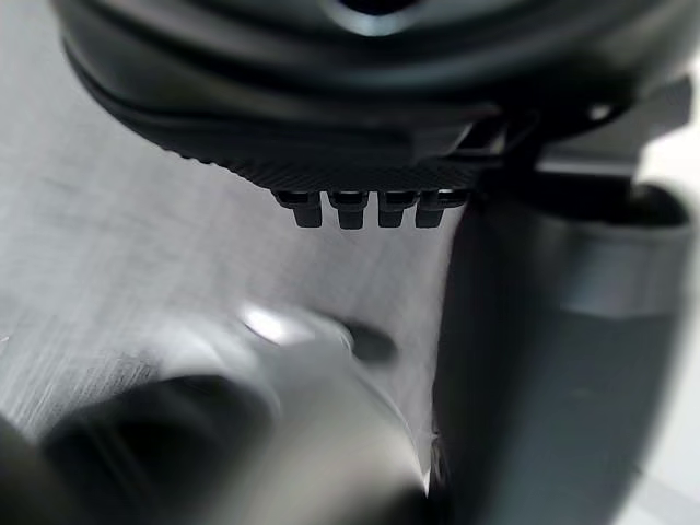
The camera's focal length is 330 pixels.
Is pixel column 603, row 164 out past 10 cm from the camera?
nope
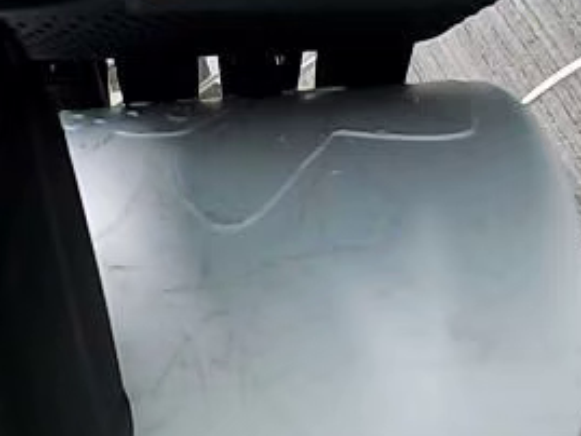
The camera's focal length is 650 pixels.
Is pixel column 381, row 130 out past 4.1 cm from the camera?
yep
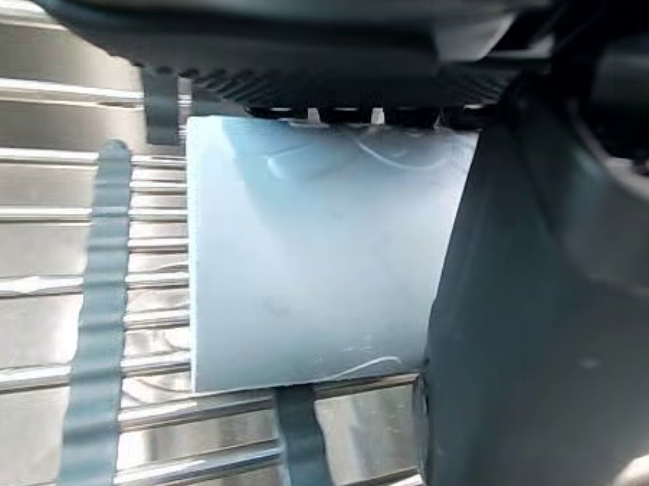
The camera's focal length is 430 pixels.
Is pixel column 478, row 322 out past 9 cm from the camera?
nope
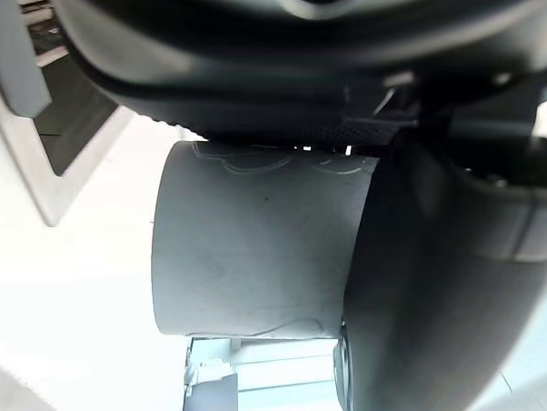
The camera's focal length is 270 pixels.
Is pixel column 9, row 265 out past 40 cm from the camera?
nope
